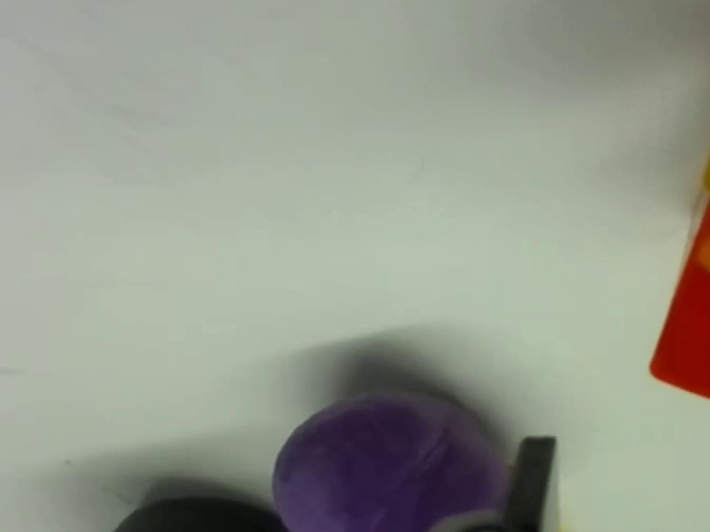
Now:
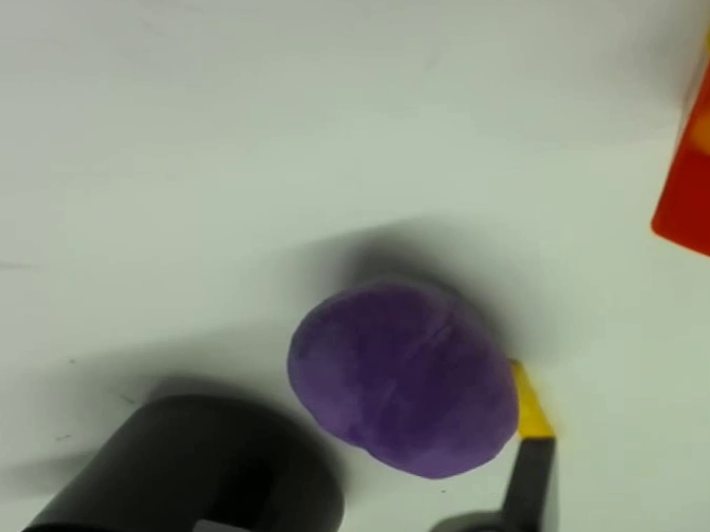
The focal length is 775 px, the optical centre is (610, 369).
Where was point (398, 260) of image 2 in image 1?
[395, 368]
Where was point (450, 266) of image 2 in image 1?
[449, 374]
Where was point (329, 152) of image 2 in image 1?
[317, 262]
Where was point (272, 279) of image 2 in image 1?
[264, 385]
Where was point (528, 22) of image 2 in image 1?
[523, 132]
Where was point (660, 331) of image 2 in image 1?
[675, 442]
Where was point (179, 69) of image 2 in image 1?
[160, 181]
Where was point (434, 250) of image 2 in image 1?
[431, 359]
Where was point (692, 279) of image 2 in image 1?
hidden
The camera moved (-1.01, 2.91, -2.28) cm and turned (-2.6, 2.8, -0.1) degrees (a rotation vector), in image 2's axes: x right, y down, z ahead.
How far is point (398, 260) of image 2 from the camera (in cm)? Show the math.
Match in image 1: (395, 368)
Lens distortion: small
Without the rotation = (395, 368) rotated by (2.6, -2.8, 0.1) degrees = (353, 332)
Parallax in y = 332 − 260 = 72 px
Pixels from centre = 332 − 369 = -37 px
Depth = (focal length × move down − pixels from centre × move ahead) ÷ parallax = (775 × 2.91 − (-37) × (-2.28)) ÷ 72 = (2255.25 − 84.36) ÷ 72 = 2170.89 ÷ 72 = 30.2 cm
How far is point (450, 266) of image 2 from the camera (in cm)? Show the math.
Match in image 1: (449, 374)
Lens distortion: small
Without the rotation = (449, 374) rotated by (2.6, -2.8, 0.1) degrees = (409, 338)
Parallax in y = 338 − 266 = 72 px
Pixels from centre = 338 − 369 = -31 px
Depth = (focal length × move down − pixels from centre × move ahead) ÷ parallax = (775 × 2.91 − (-31) × (-2.28)) ÷ 72 = (2255.25 − 70.68) ÷ 72 = 2184.57 ÷ 72 = 30.3 cm
